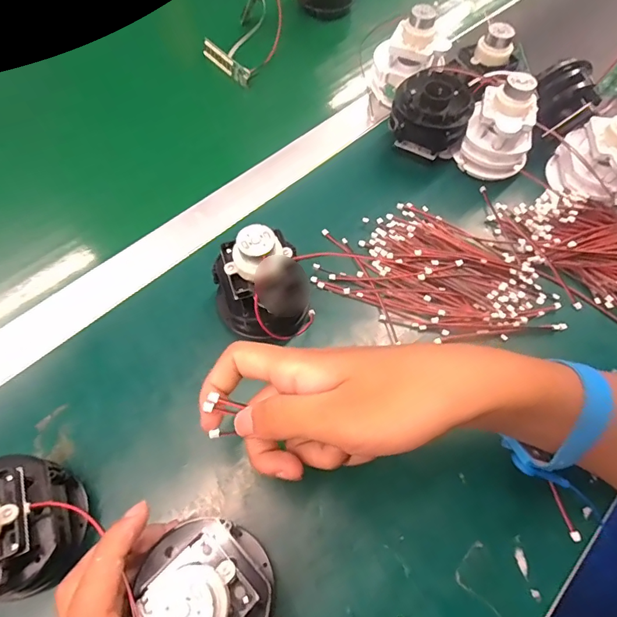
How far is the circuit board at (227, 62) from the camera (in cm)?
48.0
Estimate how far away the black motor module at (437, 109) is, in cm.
41.1
